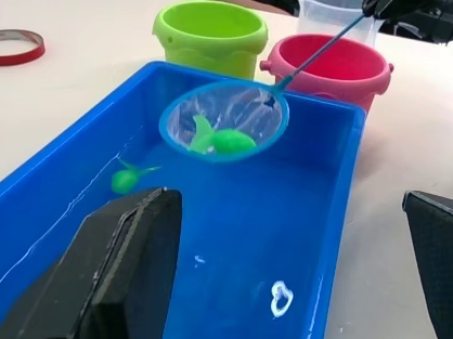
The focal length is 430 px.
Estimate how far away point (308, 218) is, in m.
0.340
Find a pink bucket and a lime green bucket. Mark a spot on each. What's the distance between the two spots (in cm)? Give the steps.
Pink bucket: pixel (333, 80), depth: about 36.6 cm
Lime green bucket: pixel (189, 37), depth: about 42.0 cm
Difference across the image: about 14.7 cm
Depth difference = 42.0 - 36.6 = 5.4 cm
Total distance = sqrt(difference across the image^2 + depth difference^2) = sqrt(14.7^2 + 5.4^2) = 15.7 cm
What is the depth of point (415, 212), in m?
0.094
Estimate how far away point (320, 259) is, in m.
0.228
